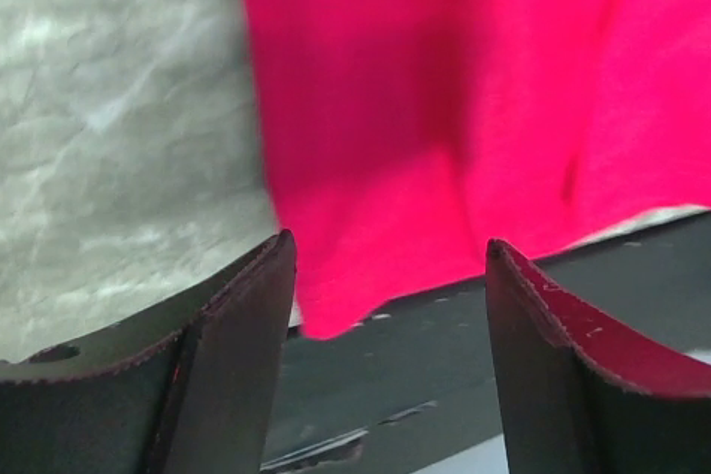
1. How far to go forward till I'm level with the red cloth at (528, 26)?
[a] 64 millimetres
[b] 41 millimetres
a
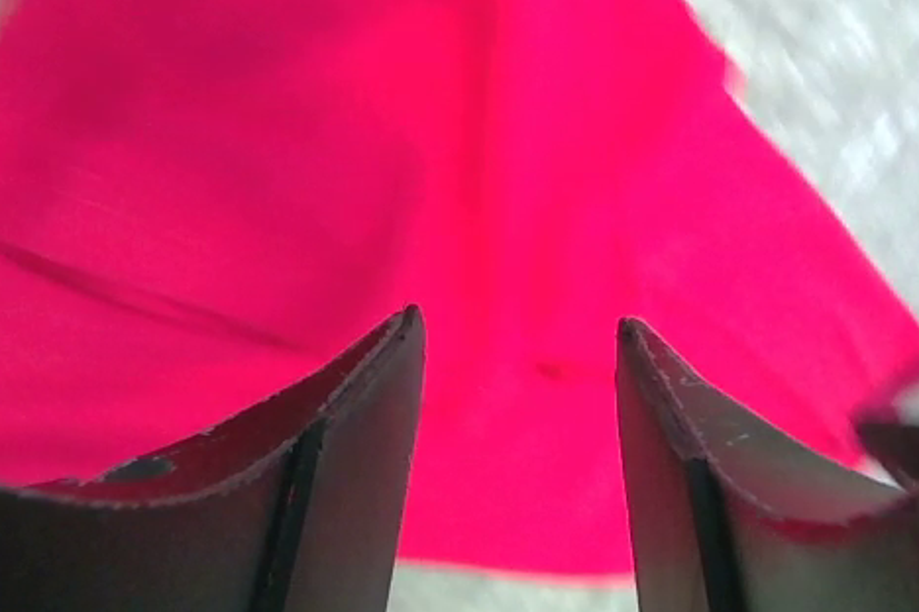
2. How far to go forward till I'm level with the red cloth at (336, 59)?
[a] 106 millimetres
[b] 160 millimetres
a
